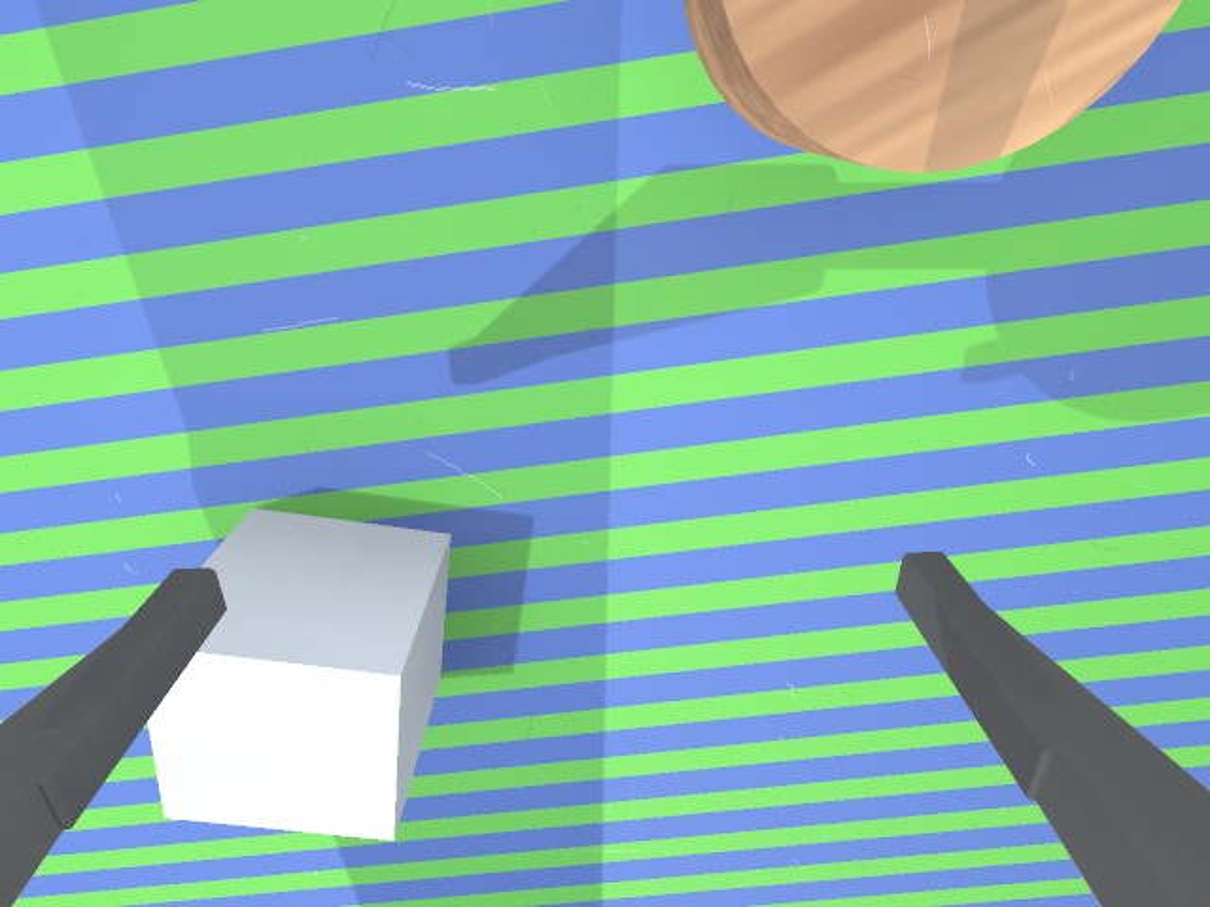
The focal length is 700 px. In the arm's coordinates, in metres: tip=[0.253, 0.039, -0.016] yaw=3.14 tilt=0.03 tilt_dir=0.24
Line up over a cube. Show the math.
Cube: at (309, 679)
Going straight down, the gripper lands at: (578, 409)
Offset right in the picture ≈ -0.049 m
Offset up in the picture ≈ -0.033 m
Picture right, in the arm's axes = (cos(yaw), sin(yaw)) = (cos(3.14), sin(3.14)) = (-1.000, 0.002)
Picture up, in the arm's axes = (-sin(yaw), cos(yaw)) = (-0.002, -1.000)
Move = offset right * picture right + offset up * picture up = -0.049 * (-1.000, 0.002) + (-0.033) * (-0.002, -1.000) = (0.049, 0.033) m
New position = tip + move = (0.253, 0.039) + (0.049, 0.033) = (0.302, 0.072) m
Distance to move = sqrt(0.049^2 + 0.033^2) = 0.059 m
Lined up before the move (within 0.02 m)? 0.059 >= 0.02, so no
